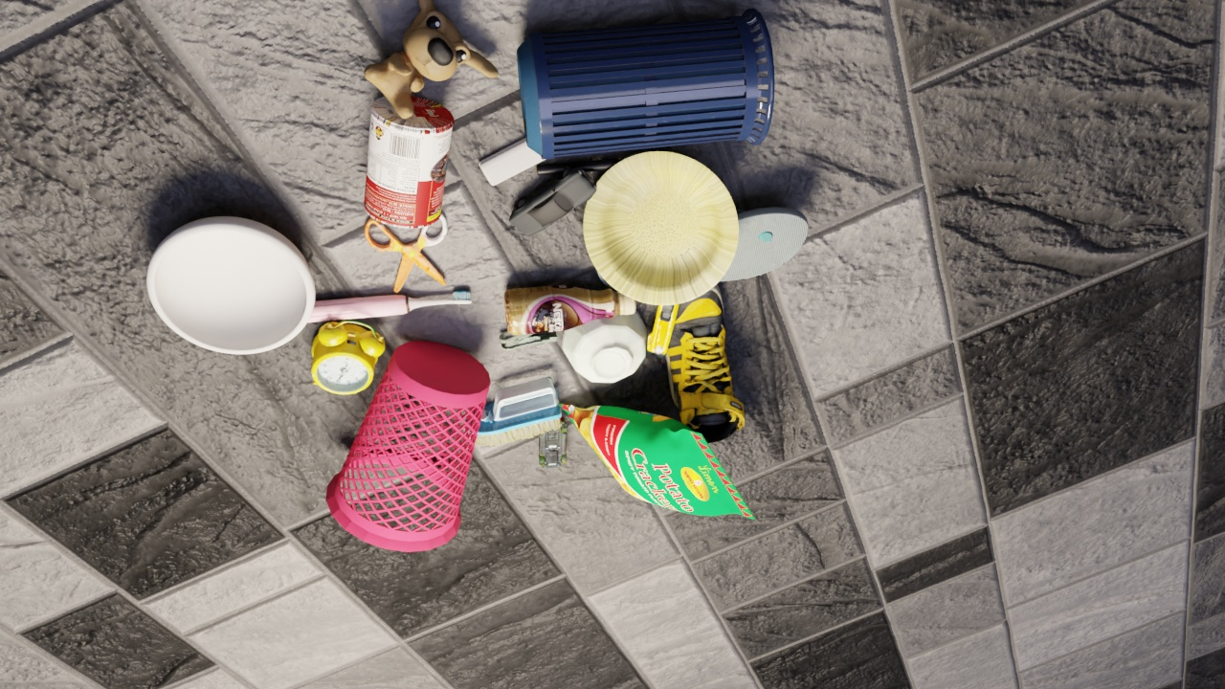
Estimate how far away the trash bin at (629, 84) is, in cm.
92.5
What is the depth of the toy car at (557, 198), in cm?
103.4
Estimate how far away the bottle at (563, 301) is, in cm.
112.1
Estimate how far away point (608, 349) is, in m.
1.145
